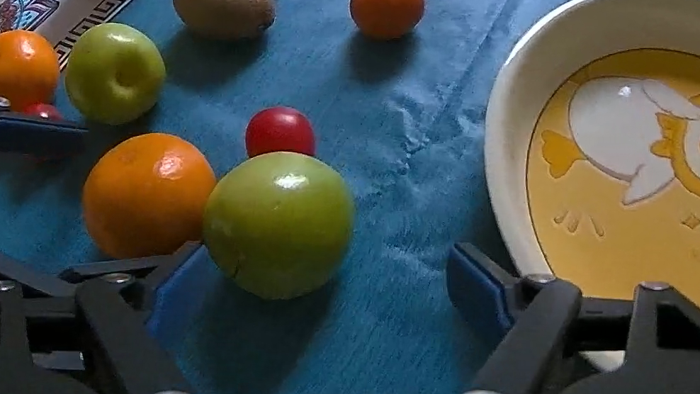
Q1. Which way would a fan aimed from the smaller orange at (x=13, y=69) at the green apple push the air, right or left as seen by the camera?
A1. right

Q2. If someone said the green apple is to the right of the smaller orange at (x=13, y=69) in this photo, would they be right?
A2. yes

Q3. If two balls were rolled at equal speed straight from the camera, one to the green apple and one to the smaller orange at (x=13, y=69), which object would be hit later, the smaller orange at (x=13, y=69) or the green apple?
A3. the smaller orange

Q4. Moving at the same steady speed straight from the camera, which could the gripper reach last, the green apple or the smaller orange at (x=13, y=69)?
A4. the smaller orange

